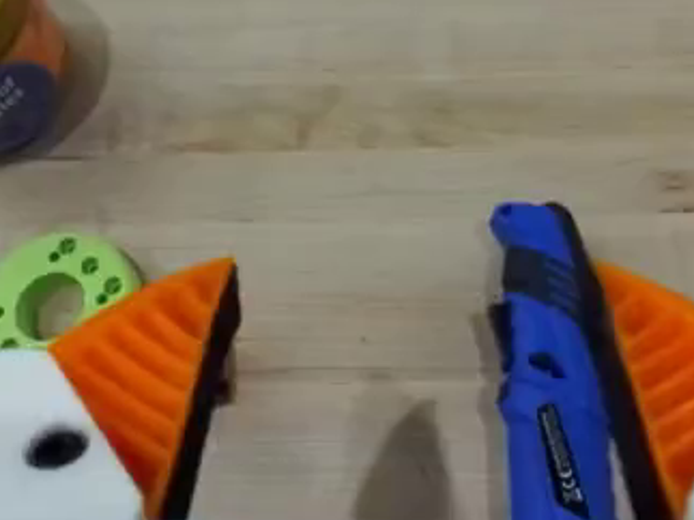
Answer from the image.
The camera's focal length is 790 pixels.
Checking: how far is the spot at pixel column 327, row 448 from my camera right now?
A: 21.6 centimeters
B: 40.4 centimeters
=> B
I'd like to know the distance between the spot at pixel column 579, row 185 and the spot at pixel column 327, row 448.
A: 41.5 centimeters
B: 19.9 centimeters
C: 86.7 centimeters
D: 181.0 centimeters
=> B
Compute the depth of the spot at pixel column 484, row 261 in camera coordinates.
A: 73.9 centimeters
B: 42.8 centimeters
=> B
